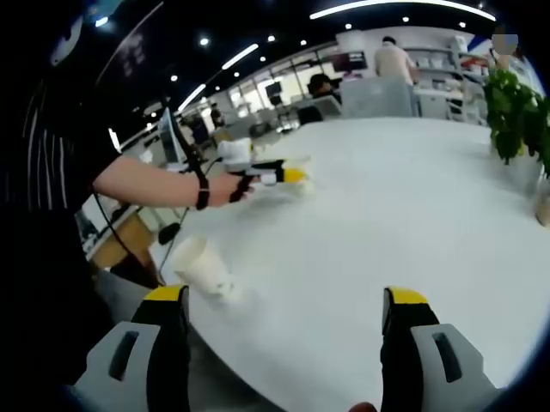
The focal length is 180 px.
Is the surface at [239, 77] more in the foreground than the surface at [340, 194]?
no
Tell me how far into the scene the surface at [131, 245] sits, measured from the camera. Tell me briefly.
1327 mm or so.
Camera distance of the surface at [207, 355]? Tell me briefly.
Looks like 191 mm.
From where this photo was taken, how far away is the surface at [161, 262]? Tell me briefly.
Close to 430 mm.
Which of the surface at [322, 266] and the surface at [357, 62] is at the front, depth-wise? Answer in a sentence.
The surface at [322, 266] is nearer.
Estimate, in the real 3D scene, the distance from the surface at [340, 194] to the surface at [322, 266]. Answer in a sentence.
That's roughly 198 mm.
